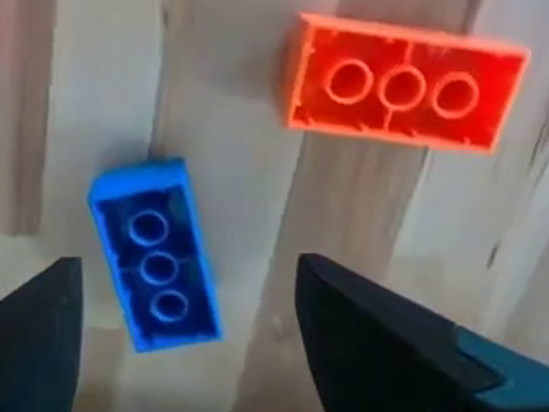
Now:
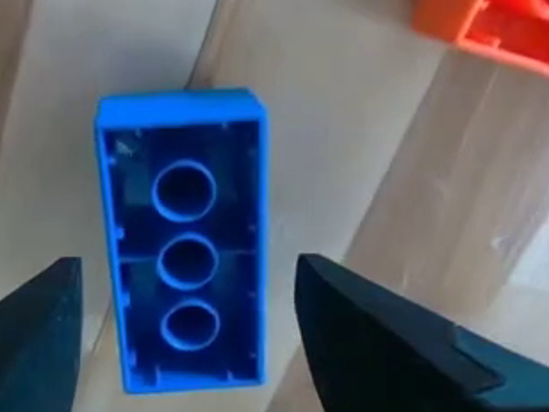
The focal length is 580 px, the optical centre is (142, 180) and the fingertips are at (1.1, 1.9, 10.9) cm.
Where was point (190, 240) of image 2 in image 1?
[158, 255]
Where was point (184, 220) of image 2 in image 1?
[152, 244]
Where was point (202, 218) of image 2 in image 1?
[162, 242]
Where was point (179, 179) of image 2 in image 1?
[144, 221]
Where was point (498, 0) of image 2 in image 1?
[307, 99]
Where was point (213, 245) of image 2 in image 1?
[172, 257]
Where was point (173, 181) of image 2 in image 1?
[141, 222]
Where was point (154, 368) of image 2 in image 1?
[151, 335]
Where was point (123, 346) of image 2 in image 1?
[131, 323]
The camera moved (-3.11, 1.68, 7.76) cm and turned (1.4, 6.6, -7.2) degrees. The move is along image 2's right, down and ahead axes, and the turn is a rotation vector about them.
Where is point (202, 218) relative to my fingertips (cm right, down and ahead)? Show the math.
Match in image 1: (162, 242)
Lens distortion: small
With the camera's turn undone = (162, 242) rotated by (-1.4, -6.6, 7.2) degrees = (86, 254)
Shift in x = 86 - 202 = -116 px
Pixels from centre = 86 - 142 = -56 px
Depth = (focal length * move right - pixels from centre * move ahead) / shift = (580 * (-3.11) - (-56) * 7.76) / (-116) = (-1803.8 - (-434.56)) / (-116) = -1369.24 / (-116) = 11.8 cm
Right of the camera = (x - centre x) * depth / focal length = (202 - 142) * 11.8 / 580 = 1.2 cm
Down from the camera = (y - centre y) * depth / focal length = (218 - 180) * 11.8 / 580 = 0.8 cm
Offset = (right, down, depth) - fingertips = (1.2, 0.8, 11.8) - (1.1, 1.9, 10.9) = (0.1, -1.1, 0.9) cm
Would the fingertips close on that exact spot? maybe
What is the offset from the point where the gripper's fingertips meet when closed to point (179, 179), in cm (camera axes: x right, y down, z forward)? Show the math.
Match in image 1: (144, 221)
Lens distortion: small
With the camera's turn undone = (144, 221) rotated by (-1.4, -6.6, 7.2) degrees = (71, 231)
Shift in x = 71 - 179 = -108 px
Pixels from centre = 71 - 142 = -71 px
Depth = (focal length * move right - pixels from centre * move ahead) / shift = (580 * (-3.11) - (-71) * 7.76) / (-108) = (-1803.8 - (-550.96)) / (-108) = -1252.84 / (-108) = 11.6 cm
Right of the camera = (x - centre x) * depth / focal length = (179 - 142) * 11.6 / 580 = 0.7 cm
Down from the camera = (y - centre y) * depth / focal length = (179 - 180) * 11.6 / 580 = 0.0 cm
Offset = (right, down, depth) - fingertips = (0.7, 0.0, 11.6) - (1.1, 1.9, 10.9) = (-0.4, -1.9, 0.7) cm
Would the fingertips close on that exact spot? maybe
